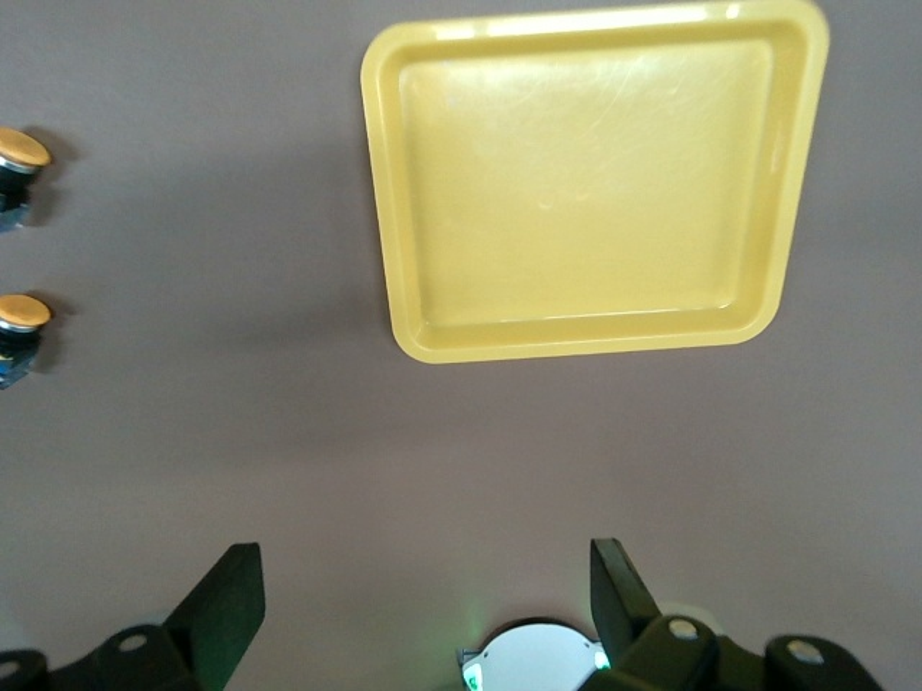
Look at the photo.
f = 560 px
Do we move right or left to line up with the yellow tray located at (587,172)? right
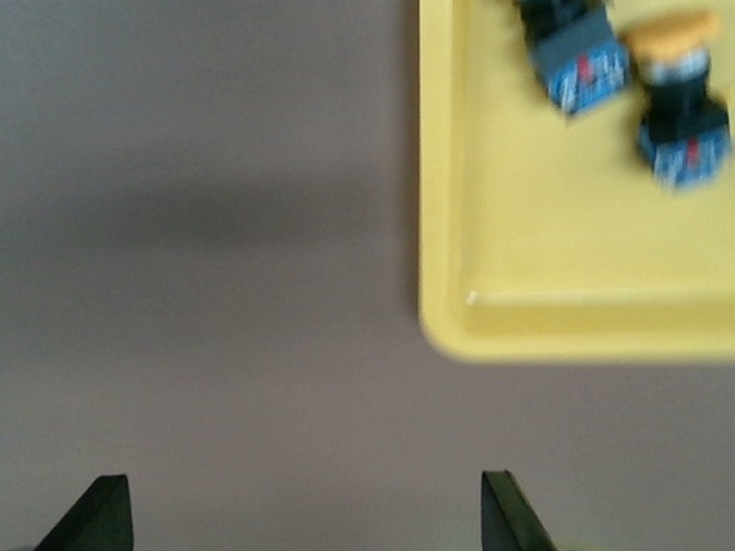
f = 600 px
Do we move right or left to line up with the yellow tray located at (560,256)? right
